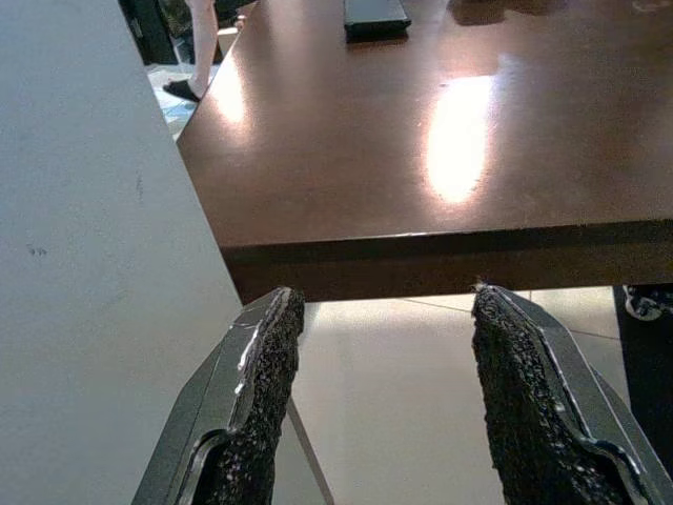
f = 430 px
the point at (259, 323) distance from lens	0.091 m.
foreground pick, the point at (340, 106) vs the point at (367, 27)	The point at (340, 106).
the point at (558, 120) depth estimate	0.314 m.
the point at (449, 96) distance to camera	0.360 m.
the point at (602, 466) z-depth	0.063 m.
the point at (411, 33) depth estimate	0.472 m.
